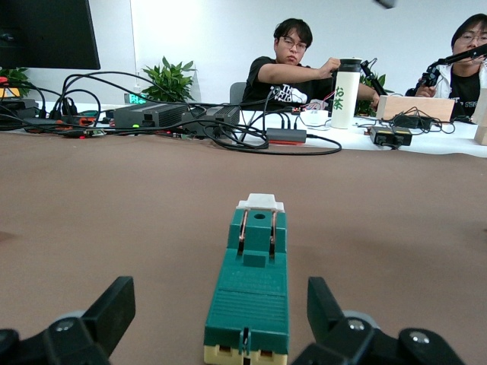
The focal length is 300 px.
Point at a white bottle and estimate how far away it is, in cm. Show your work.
Pixel: (348, 70)
Endpoints: (335, 91), (357, 94)
Apparent size = √((357 - 335)² + (94 - 91)²) = 22 px
Actual size ≈ 6.8 cm
Distance from the camera = focal length × actual size / apparent size = 300 × 6.8 / 22 = 92.7 cm
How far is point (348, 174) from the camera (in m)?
0.49
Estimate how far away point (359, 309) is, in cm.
20.4
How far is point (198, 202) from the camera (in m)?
0.36
